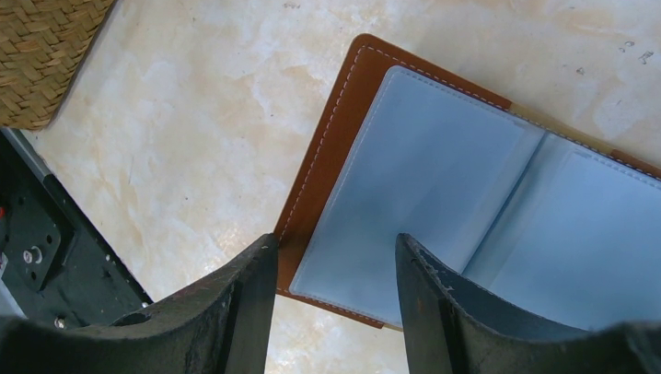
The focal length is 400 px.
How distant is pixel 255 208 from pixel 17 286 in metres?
0.250

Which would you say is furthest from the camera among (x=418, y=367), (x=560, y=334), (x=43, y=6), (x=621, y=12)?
(x=43, y=6)

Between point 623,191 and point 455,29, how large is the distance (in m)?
0.084

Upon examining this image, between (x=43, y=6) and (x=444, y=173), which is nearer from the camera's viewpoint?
(x=444, y=173)

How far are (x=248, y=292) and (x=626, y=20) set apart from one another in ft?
0.487

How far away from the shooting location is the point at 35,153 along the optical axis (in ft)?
1.007

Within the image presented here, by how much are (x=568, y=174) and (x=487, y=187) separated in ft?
0.086

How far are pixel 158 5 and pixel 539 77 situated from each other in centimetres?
20.2

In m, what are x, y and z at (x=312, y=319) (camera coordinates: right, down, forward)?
(-0.009, 0.069, 0.208)

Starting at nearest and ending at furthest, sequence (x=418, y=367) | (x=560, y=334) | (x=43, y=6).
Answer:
(x=560, y=334), (x=418, y=367), (x=43, y=6)

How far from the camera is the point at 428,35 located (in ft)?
0.524

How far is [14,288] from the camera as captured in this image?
0.330 m

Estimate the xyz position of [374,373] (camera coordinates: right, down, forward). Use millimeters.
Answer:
(22, 92, 194)

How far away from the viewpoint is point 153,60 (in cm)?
23.4

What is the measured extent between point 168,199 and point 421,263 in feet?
0.602

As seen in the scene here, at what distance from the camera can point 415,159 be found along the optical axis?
0.136m

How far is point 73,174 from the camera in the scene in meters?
0.287

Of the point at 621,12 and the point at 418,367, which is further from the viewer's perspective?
the point at 621,12

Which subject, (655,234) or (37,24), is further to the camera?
(37,24)

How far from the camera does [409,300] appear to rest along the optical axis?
11.9 centimetres

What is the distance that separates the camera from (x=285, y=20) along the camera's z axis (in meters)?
0.190

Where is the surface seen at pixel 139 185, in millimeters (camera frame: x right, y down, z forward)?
(-120, -1, 255)

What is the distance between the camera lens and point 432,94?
128mm
